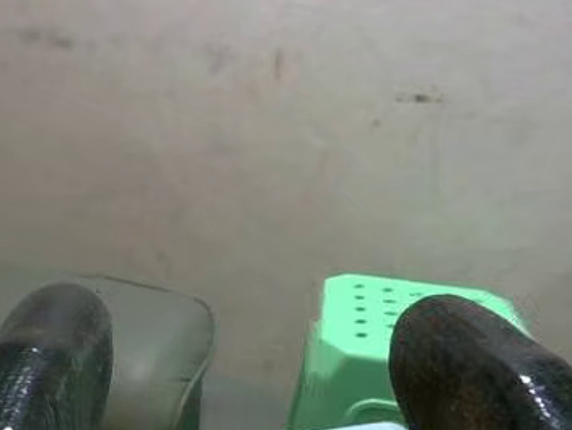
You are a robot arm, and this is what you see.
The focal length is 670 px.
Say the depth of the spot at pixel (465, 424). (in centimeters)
8.0 centimeters
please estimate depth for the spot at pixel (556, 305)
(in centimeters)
100.0 centimeters
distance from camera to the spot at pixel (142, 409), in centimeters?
72.4 centimeters
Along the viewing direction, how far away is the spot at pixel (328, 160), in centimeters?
106.2 centimeters
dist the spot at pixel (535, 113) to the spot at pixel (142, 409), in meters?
0.668 meters
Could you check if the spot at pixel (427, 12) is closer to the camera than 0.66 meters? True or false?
false
